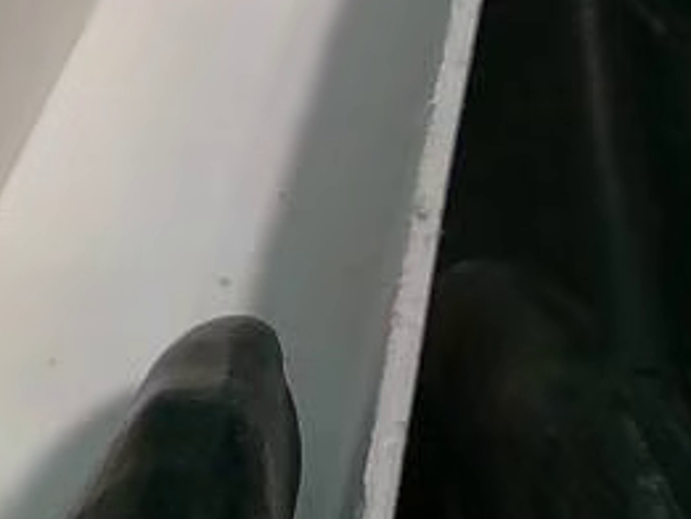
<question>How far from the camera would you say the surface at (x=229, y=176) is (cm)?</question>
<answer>14.6</answer>
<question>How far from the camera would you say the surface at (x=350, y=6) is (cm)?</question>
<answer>16.2</answer>
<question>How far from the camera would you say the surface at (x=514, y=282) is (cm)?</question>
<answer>9.1</answer>
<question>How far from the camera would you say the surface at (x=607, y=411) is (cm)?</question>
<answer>7.2</answer>
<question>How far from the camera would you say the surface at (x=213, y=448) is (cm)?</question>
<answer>7.2</answer>
